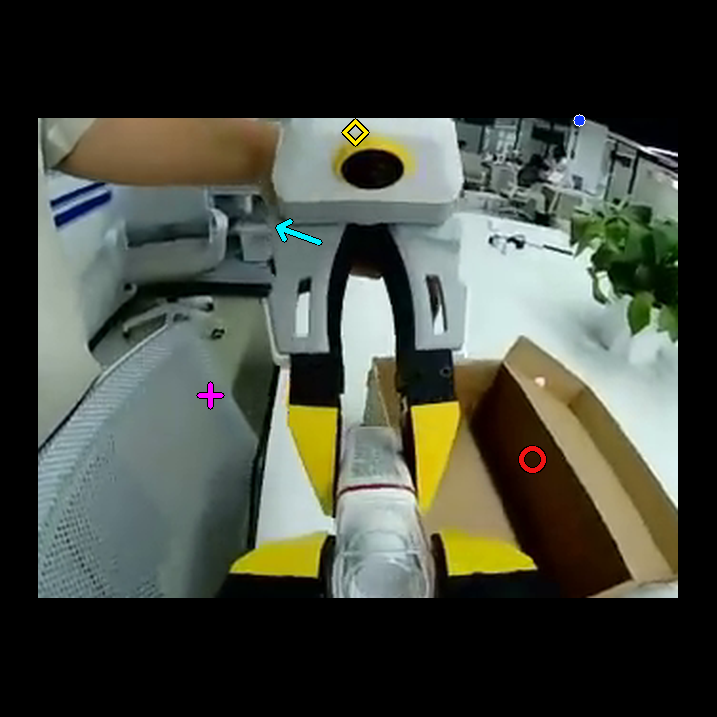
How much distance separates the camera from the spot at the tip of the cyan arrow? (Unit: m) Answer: Close to 0.171m.
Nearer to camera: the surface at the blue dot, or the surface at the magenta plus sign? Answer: The surface at the magenta plus sign is in front.
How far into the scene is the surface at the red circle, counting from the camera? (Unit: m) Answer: Maybe 0.358m.
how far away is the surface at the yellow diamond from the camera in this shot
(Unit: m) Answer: Somewhere near 0.118m.
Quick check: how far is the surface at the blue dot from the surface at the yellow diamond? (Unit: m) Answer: About 6.955m apart.
